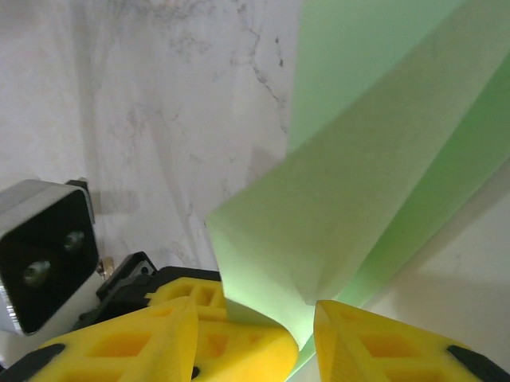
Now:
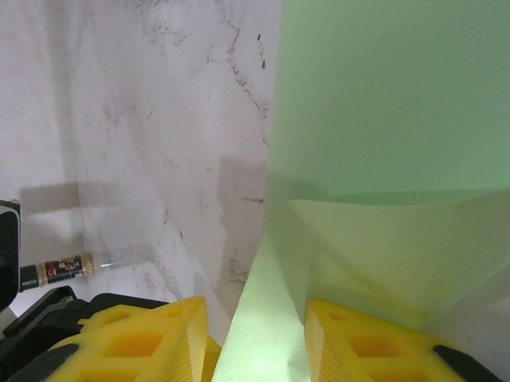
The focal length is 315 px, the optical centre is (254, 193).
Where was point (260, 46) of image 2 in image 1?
[279, 48]
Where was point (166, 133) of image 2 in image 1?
[191, 132]
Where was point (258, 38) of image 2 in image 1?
[276, 41]
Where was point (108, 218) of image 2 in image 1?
[132, 220]
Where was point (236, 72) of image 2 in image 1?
[257, 72]
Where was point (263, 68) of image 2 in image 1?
[281, 66]
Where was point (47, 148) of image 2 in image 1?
[72, 158]
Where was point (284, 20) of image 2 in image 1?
[298, 24]
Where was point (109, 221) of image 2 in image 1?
[132, 223]
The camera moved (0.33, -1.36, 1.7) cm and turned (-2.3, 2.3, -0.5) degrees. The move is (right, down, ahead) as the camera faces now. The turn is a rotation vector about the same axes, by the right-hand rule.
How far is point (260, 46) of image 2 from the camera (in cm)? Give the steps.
In image 1: (279, 48)
Lens distortion: small
Without the rotation = (279, 48) rotated by (2.3, -2.3, 0.5) degrees = (268, 33)
Parallax in y = 33 - 46 = -13 px
Pixels from centre = 33 - 193 = -160 px
Depth = (focal length * move down - pixels from centre * move ahead) / parallax = (315 * (-1.36) - (-160) * 1.7) / (-13) = (-428.4 - (-272)) / (-13) = -156.4 / (-13) = 12.0 cm
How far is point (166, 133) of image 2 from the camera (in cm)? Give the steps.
In image 1: (191, 132)
Lens distortion: small
Without the rotation = (191, 132) rotated by (2.3, -2.3, 0.5) degrees = (178, 118)
Parallax in y = 118 - 133 = -15 px
Pixels from centre = 118 - 193 = -75 px
Depth = (focal length * move down - pixels from centre * move ahead) / parallax = (315 * (-1.36) - (-75) * 1.7) / (-15) = (-428.4 - (-127.5)) / (-15) = -300.9 / (-15) = 20.1 cm
